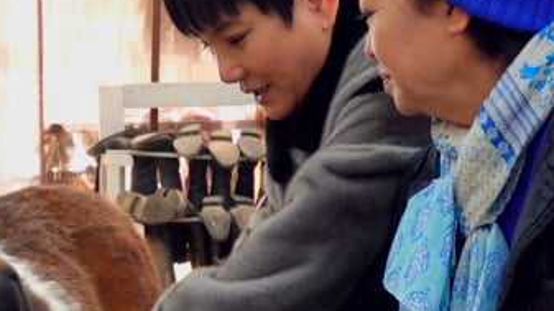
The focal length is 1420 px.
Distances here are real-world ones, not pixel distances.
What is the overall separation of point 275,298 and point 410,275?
0.18m

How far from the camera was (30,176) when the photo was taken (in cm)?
614

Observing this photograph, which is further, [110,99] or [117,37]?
[117,37]

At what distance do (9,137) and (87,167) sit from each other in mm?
375

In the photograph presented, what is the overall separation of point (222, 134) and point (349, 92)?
11.3 feet

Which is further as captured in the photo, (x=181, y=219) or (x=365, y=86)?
(x=181, y=219)

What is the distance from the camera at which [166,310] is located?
1.79 meters

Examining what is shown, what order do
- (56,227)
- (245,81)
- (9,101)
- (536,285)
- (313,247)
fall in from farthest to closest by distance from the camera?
(9,101), (56,227), (245,81), (313,247), (536,285)

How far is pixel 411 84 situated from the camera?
162 cm

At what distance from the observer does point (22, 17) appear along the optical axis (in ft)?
20.1

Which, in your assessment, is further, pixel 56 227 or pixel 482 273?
pixel 56 227

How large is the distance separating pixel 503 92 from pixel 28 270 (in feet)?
6.47

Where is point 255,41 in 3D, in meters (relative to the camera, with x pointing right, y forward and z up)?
(-0.03, 2.01, 0.16)

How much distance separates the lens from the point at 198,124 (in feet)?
18.2

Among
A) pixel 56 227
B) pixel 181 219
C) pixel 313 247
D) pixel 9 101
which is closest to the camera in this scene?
pixel 313 247

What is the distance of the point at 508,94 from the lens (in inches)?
61.5

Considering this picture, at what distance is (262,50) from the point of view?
6.59 ft

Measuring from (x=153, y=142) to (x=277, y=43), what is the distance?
10.3 ft

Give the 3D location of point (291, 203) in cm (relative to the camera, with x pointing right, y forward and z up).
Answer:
(2, 179, -6)

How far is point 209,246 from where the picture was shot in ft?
16.5

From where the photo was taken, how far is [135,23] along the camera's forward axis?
6.21 m

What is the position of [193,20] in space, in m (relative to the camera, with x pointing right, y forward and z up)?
(-0.12, 2.05, 0.19)

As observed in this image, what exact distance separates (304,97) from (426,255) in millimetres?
491
